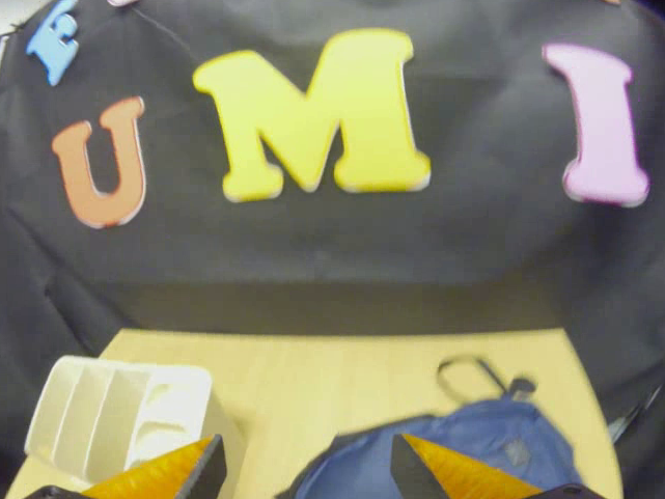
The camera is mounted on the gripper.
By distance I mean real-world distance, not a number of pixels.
(1) The point at 360,471 and the point at 43,367: distance? Round it.
Solution: The point at 360,471 and the point at 43,367 are 100cm apart.
(2) Where along the depth axis is the point at 131,313, counting from the camera? Round it.
Solution: The camera sees the point at 131,313 at a depth of 79cm.
(3) From where this photo was taken, how far away is the point at 319,340? Round it.
Solution: From the lens, the point at 319,340 is about 72cm away.
(4) checking depth order, the point at 286,390 or the point at 43,367 nearer the camera?
Solution: Of the point at 286,390 and the point at 43,367, the one in front from the camera's view is the point at 286,390.
(5) I need to know which is nearer the camera, the point at 432,311 or the point at 360,471.
Solution: Comparing the point at 432,311 and the point at 360,471, the smaller distance from the camera belongs to the point at 360,471.
